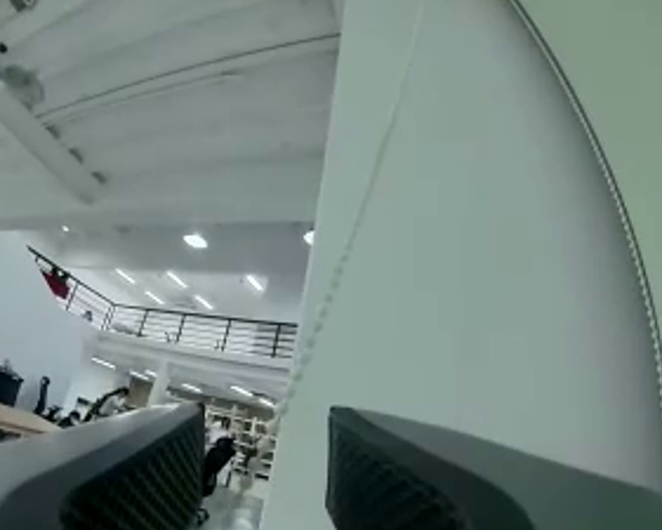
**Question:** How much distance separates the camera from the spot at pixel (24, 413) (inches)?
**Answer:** around 96.4 inches

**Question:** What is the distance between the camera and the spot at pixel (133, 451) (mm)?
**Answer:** around 65 millimetres

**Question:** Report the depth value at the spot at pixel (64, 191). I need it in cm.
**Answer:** around 195.4 centimetres

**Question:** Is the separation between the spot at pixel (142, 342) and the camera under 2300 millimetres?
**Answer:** no

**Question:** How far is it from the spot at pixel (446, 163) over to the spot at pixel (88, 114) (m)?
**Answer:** around 1.905 metres

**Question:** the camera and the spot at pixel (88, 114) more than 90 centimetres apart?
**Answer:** yes

